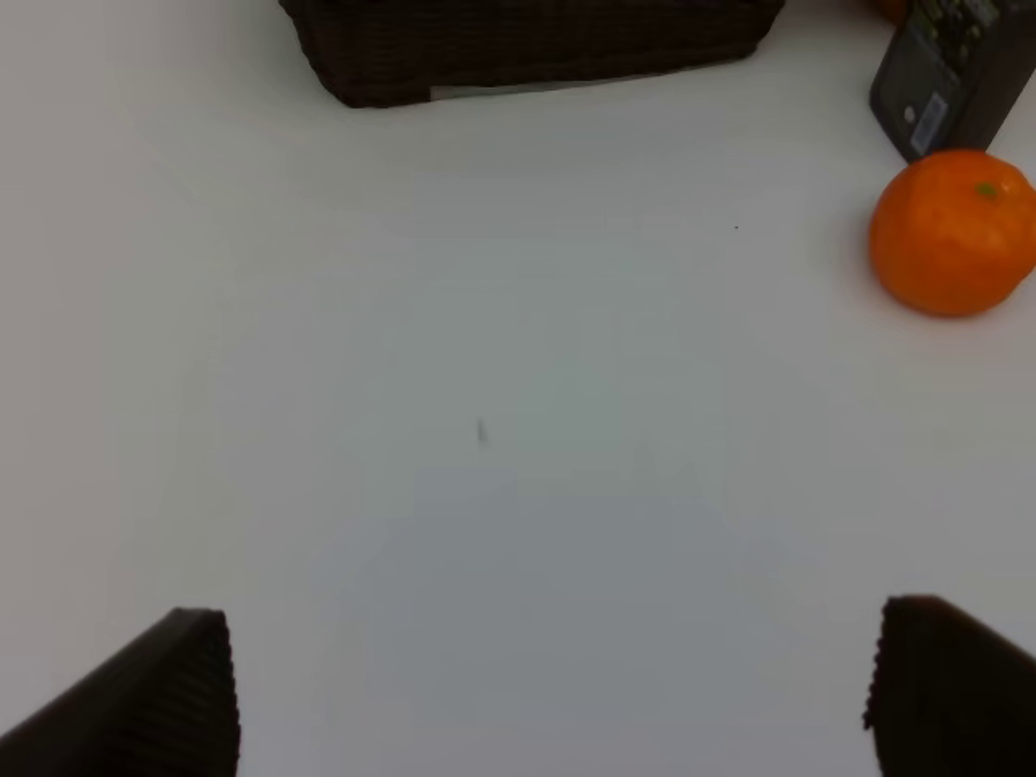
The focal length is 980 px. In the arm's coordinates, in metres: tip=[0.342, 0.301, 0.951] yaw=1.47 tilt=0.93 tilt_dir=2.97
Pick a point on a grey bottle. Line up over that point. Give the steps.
Grey bottle: at (957, 72)
Going straight down, the gripper lands: below the picture
Offset right in the picture ≈ 0.212 m
Offset up in the picture ≈ 0.315 m
Picture right, in the arm's axes = (cos(yaw), sin(yaw)) = (cos(1.47), sin(1.47)) = (0.101, 0.995)
Picture up, in the arm's axes = (-sin(yaw), cos(yaw)) = (-0.995, 0.101)
Move = offset right × picture right + offset up × picture up = 0.212 × (0.101, 0.995) + 0.315 × (-0.995, 0.101) = (-0.292, 0.243) m
Goal = tip + move = (0.342, 0.301) + (-0.292, 0.243) = (0.050, 0.544) m
Length of the move = √((-0.292)² + 0.243²) = 0.380 m
Lined up before the move (within 0.02 m)? 0.380 ≥ 0.02, so no
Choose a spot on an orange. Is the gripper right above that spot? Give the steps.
Orange: at (954, 233)
Going straight down, the gripper lands: below the picture
Offset right in the picture ≈ 0.202 m
Offset up in the picture ≈ 0.237 m
Picture right, in the arm's axes = (cos(yaw), sin(yaw)) = (cos(1.47), sin(1.47)) = (0.101, 0.995)
Picture up, in the arm's axes = (-sin(yaw), cos(yaw)) = (-0.995, 0.101)
Move = offset right × picture right + offset up × picture up = 0.202 × (0.101, 0.995) + 0.237 × (-0.995, 0.101) = (-0.215, 0.225) m
Goal = tip + move = (0.342, 0.301) + (-0.215, 0.225) = (0.127, 0.526) m
Length of the move = √((-0.215)² + 0.225²) = 0.311 m
Lined up (within 0.02 m)? 0.311 ≥ 0.02, so no
